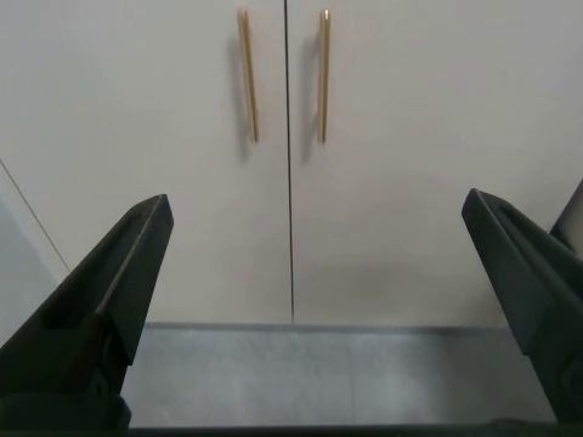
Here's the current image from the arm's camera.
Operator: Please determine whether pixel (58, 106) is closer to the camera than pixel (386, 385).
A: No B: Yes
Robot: B
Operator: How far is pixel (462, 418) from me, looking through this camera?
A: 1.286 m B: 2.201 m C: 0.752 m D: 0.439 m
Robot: C
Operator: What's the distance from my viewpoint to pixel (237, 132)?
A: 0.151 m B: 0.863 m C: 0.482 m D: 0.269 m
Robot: C
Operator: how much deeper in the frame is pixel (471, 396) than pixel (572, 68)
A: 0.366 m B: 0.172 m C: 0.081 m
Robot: A
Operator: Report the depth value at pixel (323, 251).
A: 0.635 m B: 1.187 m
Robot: A
